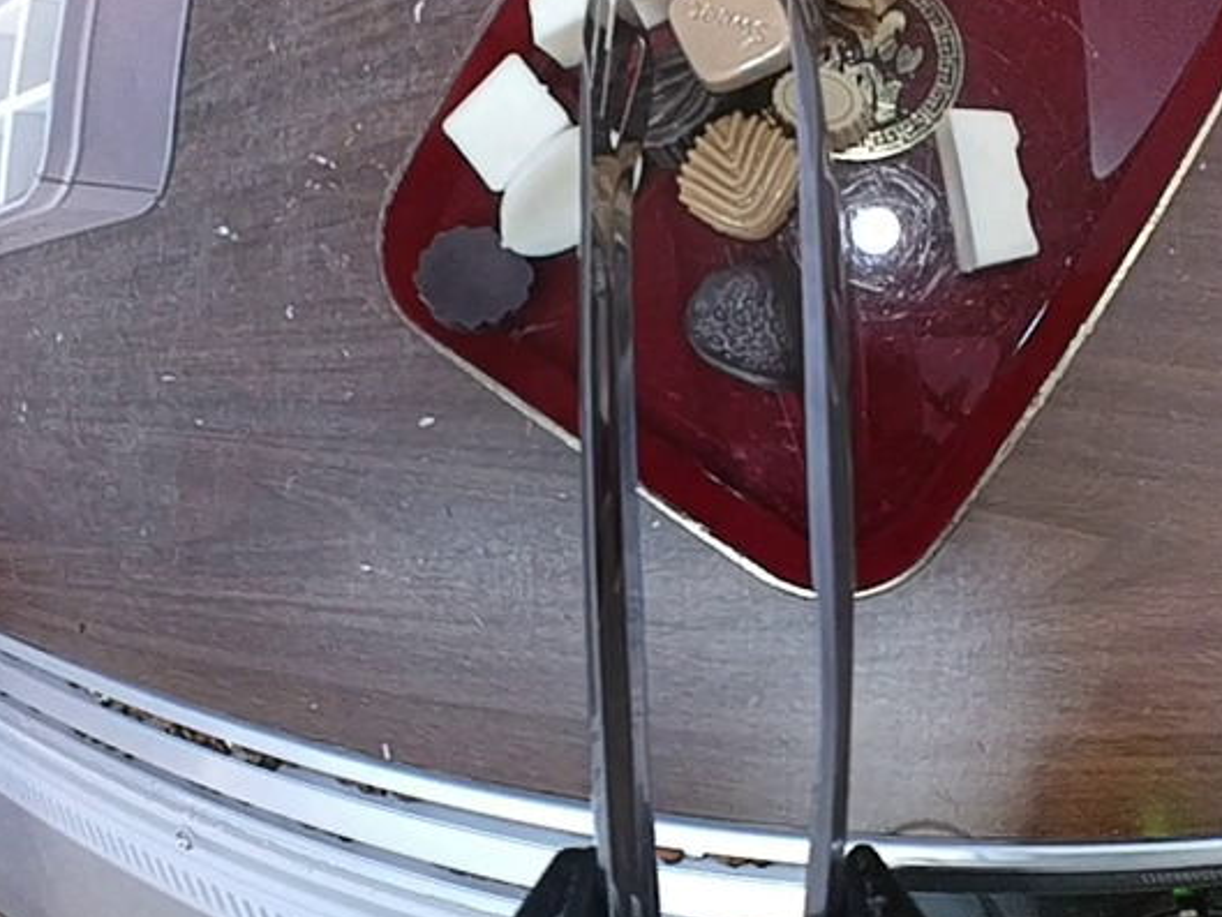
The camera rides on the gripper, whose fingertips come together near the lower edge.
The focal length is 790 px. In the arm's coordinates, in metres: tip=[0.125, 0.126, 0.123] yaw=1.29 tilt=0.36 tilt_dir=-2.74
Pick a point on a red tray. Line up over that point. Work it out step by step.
Red tray: pixel (1112, 26)
Where the gripper would land: (816, 605)
Gap right in the image: about 0.081 m
Gap up in the image: about 0.152 m
Image right, in the arm's axes = (cos(yaw), sin(yaw)) = (cos(1.29), sin(1.29)) = (0.277, 0.961)
Image up, in the arm's axes = (-sin(yaw), cos(yaw)) = (-0.961, 0.277)
Move = gap right * image right + gap up * image up = 0.081 * (0.277, 0.961) + 0.152 * (-0.961, 0.277) = (-0.124, 0.120) m
New position = tip + move = (0.125, 0.126) + (-0.124, 0.120) = (0.001, 0.246) m
Distance to move = sqrt((-0.124)^2 + 0.120^2) = 0.173 m
Lined up to begin with (within 0.02 m)? 0.173 >= 0.02, so no
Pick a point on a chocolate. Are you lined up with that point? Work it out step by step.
Chocolate: pixel (474, 282)
Where the gripper would land: (816, 605)
Gap right in the image: about -0.081 m
Gap up in the image: about 0.086 m
Image right, in the arm's axes = (cos(yaw), sin(yaw)) = (cos(1.29), sin(1.29)) = (0.277, 0.961)
Image up, in the arm's axes = (-sin(yaw), cos(yaw)) = (-0.961, 0.277)
Move = gap right * image right + gap up * image up = -0.081 * (0.277, 0.961) + 0.086 * (-0.961, 0.277) = (-0.105, -0.054) m
New position = tip + move = (0.125, 0.126) + (-0.105, -0.054) = (0.020, 0.072) m
Distance to move = sqrt((-0.105)^2 + (-0.054)^2) = 0.118 m
Lined up (within 0.02 m)? 0.118 >= 0.02, so no
